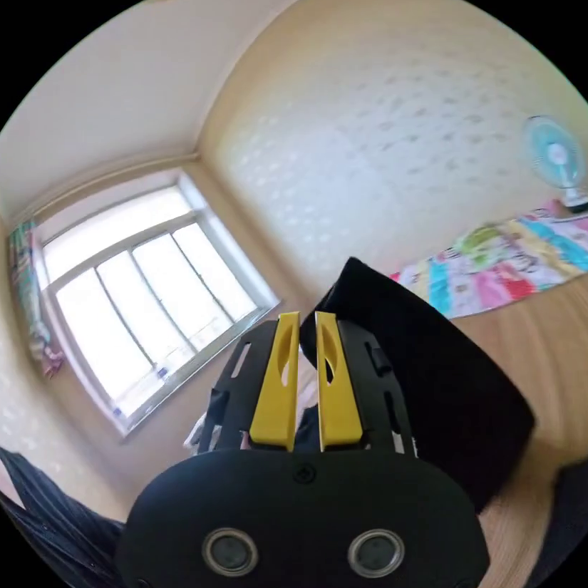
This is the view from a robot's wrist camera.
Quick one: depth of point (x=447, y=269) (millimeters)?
about 906 mm
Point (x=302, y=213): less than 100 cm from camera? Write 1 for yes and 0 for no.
0
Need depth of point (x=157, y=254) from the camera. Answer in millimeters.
about 1850 mm
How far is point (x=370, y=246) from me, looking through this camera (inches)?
about 59.4 in
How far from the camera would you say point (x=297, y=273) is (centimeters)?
about 214.2 cm
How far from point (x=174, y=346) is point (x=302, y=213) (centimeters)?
about 170.4 cm
